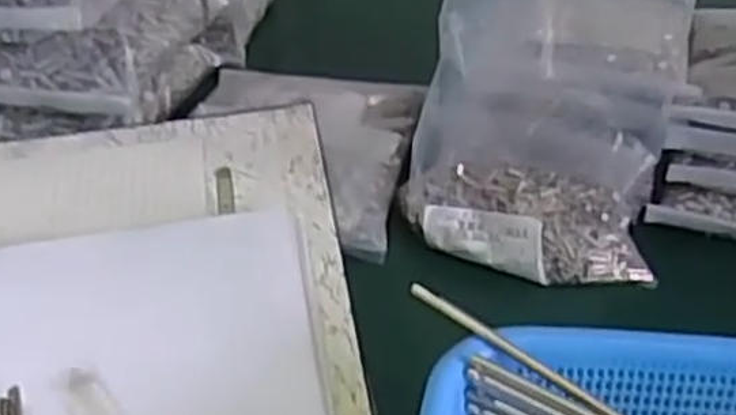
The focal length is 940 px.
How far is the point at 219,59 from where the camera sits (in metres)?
0.802

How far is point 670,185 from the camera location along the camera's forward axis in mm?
630

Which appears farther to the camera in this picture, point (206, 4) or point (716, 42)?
point (206, 4)

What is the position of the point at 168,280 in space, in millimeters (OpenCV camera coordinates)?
(-114, 42, 542)

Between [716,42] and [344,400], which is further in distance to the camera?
[716,42]

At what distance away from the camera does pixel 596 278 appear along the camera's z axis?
1.937 ft

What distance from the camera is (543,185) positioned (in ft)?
2.067

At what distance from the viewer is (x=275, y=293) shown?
1.745 ft

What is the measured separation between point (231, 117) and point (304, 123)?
0.052m

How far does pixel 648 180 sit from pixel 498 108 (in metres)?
0.121

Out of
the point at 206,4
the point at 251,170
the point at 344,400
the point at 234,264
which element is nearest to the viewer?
the point at 344,400

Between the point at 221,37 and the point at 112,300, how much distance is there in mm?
361

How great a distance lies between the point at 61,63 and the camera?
678mm

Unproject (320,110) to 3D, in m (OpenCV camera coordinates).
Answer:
(-0.033, -0.069, 0.665)

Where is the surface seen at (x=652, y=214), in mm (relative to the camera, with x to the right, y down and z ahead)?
(192, 5, 626)

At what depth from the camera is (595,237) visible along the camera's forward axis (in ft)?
1.932

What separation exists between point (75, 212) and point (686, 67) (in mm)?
409

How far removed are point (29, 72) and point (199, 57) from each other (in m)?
0.148

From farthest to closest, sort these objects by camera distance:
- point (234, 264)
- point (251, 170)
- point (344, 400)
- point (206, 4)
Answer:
point (206, 4) > point (251, 170) > point (234, 264) > point (344, 400)

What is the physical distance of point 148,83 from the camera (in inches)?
28.05

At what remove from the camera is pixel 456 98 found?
0.605 m

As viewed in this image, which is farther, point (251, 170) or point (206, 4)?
point (206, 4)

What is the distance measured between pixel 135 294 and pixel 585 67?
12.18 inches
